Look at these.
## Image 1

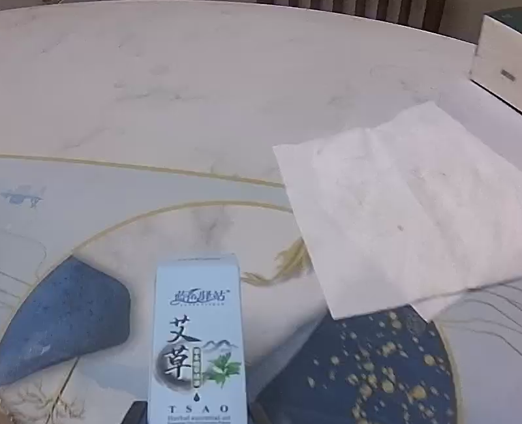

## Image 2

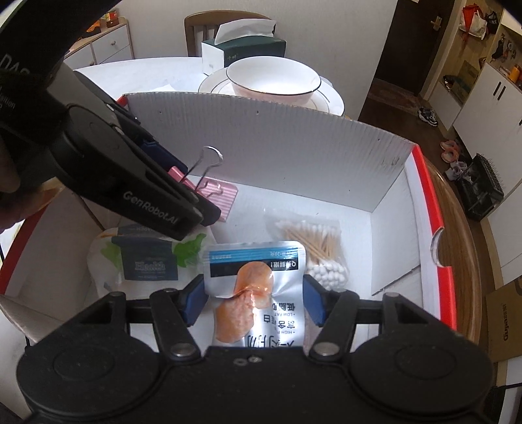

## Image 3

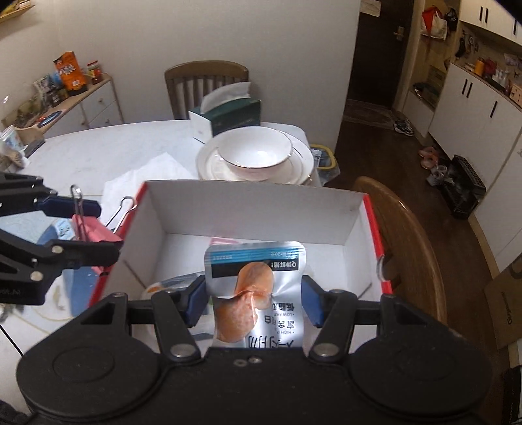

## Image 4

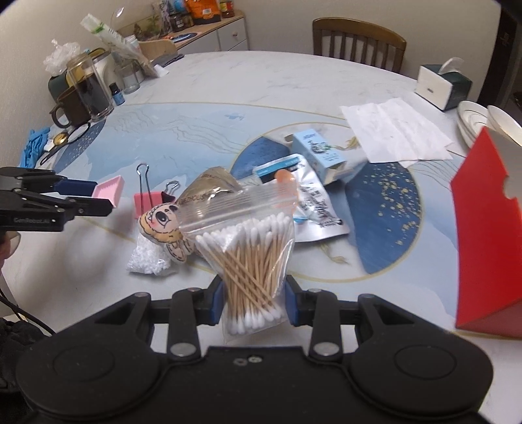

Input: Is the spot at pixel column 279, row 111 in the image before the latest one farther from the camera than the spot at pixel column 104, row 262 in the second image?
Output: Yep
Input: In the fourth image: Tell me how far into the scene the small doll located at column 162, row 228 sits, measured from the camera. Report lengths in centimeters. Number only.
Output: 20.0
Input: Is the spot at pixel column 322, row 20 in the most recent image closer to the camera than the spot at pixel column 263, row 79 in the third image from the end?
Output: Nope
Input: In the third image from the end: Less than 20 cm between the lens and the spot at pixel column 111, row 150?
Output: Yep
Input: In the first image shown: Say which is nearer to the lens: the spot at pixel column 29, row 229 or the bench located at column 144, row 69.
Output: spot at pixel column 29, row 229
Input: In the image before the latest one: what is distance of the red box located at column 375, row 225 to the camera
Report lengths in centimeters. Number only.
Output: 24.0
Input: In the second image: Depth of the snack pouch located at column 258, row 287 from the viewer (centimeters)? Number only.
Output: 13.8
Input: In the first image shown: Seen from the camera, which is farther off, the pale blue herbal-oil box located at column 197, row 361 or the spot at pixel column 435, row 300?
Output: spot at pixel column 435, row 300
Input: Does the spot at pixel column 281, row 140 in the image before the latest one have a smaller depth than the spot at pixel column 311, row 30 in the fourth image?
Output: Yep
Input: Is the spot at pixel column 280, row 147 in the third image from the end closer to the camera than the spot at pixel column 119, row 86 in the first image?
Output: Yep
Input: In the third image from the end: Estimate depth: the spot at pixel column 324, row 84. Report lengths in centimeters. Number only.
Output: 32.4
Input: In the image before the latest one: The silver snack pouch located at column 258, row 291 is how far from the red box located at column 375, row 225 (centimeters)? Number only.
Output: 16.8
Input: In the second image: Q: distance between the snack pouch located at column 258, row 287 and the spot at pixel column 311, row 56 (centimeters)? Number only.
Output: 118.7
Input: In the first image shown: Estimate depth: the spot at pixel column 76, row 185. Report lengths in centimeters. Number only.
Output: 32.3
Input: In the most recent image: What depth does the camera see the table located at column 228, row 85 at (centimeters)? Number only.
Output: 45.0
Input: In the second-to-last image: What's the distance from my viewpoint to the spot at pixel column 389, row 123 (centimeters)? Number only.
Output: 221.1
